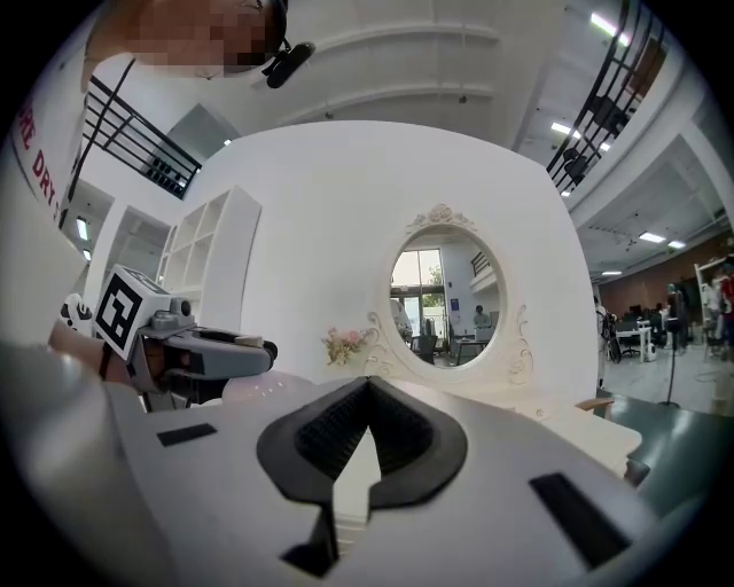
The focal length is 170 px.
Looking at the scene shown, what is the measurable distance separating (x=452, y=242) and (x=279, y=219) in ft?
3.193

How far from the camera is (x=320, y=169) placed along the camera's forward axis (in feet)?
3.175

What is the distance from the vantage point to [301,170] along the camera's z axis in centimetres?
101.8

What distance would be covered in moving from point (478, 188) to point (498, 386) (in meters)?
0.883

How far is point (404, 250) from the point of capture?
2.370ft

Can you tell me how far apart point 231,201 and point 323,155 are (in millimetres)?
681

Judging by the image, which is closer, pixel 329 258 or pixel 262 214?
pixel 329 258

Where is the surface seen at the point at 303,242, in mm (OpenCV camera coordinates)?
(-338, -257, 854)

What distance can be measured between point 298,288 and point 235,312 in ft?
1.465

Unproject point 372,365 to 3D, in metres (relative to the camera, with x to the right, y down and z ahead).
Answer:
(0.015, 0.279, 0.628)

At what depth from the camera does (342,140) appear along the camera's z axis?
1.006 meters

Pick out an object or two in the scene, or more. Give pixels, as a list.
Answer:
- oval mirror [443,292]

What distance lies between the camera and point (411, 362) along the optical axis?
1.957 ft

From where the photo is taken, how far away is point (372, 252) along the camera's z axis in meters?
0.740

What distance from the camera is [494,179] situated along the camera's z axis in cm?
68.7

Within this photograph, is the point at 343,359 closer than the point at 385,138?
Yes

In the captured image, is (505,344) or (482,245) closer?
(505,344)

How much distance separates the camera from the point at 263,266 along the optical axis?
0.899 meters
